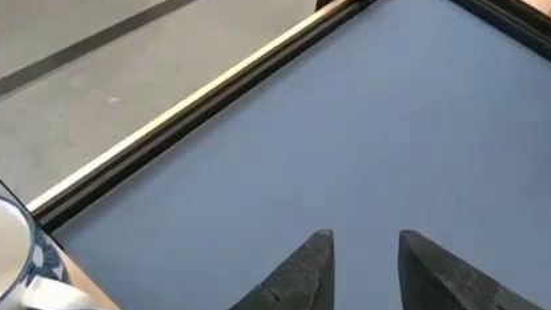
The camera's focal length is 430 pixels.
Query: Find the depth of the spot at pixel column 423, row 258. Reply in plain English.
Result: The camera depth at the spot at pixel column 423, row 258 is 3.3 in.
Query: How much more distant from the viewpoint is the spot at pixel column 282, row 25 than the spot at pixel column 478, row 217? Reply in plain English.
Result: The range offset of the spot at pixel column 282, row 25 beyond the spot at pixel column 478, row 217 is 58.1 in.
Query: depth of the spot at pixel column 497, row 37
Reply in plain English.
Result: The spot at pixel column 497, row 37 sits 25.1 in from the camera.
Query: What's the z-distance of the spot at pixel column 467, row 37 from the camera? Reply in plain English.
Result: The camera is separated from the spot at pixel column 467, row 37 by 24.8 in.
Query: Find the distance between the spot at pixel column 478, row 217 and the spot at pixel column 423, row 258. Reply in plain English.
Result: The distance of the spot at pixel column 478, row 217 from the spot at pixel column 423, row 258 is about 16.9 in.
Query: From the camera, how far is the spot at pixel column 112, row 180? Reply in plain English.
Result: Along the camera's viewing axis, the spot at pixel column 112, row 180 is 17.9 in out.
